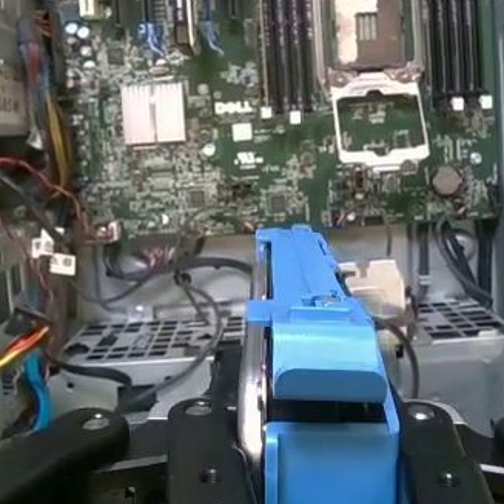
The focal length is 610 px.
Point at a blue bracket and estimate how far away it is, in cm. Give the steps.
Position in the image: (332, 472)
Edges: (270, 384), (385, 373)
Apparent span = √((385 - 270)² + (384 - 373)²) = 116 px
True span ≈ 1.9 cm
Distance from the camera = focal length · true span / apparent span = 610 · 1.9 / 116 = 10.0 cm
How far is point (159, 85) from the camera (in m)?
0.45
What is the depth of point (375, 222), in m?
0.46
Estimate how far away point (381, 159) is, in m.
0.41
